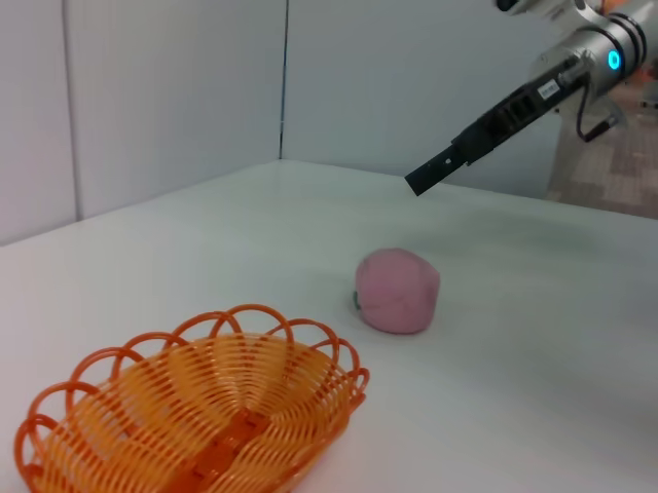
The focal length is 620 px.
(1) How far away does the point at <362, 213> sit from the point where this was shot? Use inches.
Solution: 25.7 in
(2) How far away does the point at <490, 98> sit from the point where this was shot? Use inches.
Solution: 29.4 in
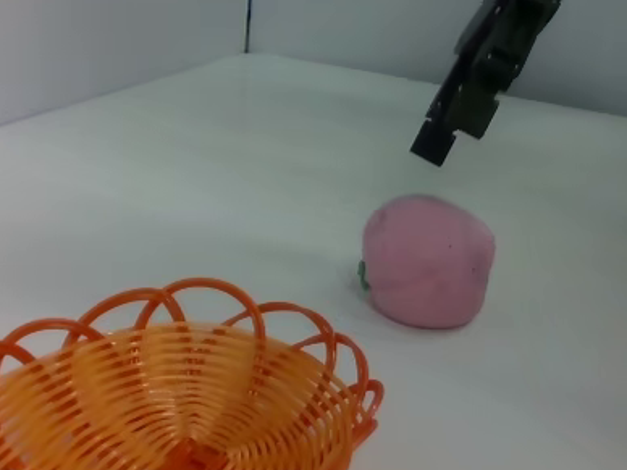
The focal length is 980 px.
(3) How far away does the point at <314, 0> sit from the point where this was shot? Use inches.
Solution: 32.6 in
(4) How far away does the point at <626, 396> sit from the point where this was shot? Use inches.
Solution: 15.0 in
